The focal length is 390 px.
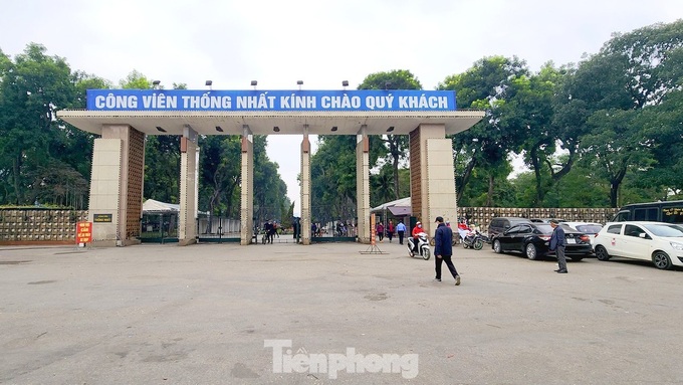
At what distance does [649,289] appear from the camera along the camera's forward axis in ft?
28.6

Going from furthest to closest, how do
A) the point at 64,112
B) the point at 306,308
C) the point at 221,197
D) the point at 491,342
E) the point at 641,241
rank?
the point at 221,197 > the point at 64,112 > the point at 641,241 > the point at 306,308 > the point at 491,342

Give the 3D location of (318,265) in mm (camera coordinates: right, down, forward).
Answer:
(-746, 2419, 12773)

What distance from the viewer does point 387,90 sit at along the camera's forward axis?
73.9ft

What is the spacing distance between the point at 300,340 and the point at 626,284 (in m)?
8.49

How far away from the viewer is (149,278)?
33.2 ft

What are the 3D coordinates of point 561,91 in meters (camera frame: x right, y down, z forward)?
(15.75, -7.18, 27.66)

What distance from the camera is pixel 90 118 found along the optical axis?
2144cm

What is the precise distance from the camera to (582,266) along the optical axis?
41.8 feet

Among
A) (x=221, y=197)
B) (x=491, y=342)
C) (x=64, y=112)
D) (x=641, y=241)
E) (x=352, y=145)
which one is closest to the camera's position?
(x=491, y=342)

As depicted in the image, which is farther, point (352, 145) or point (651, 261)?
point (352, 145)

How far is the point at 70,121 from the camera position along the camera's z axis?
858 inches

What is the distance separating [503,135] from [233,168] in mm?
25782

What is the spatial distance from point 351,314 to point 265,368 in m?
2.50

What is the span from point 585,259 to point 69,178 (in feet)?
113

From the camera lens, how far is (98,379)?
12.4 feet

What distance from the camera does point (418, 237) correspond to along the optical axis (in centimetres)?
1509

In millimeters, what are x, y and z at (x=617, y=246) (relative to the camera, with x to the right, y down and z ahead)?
(9965, 1960, 13992)

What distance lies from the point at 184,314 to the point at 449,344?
4210mm

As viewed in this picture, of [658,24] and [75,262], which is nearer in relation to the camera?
[75,262]

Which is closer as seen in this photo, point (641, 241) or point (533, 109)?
point (641, 241)

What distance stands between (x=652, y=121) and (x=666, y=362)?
78.2 feet

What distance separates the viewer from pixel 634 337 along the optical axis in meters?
5.11
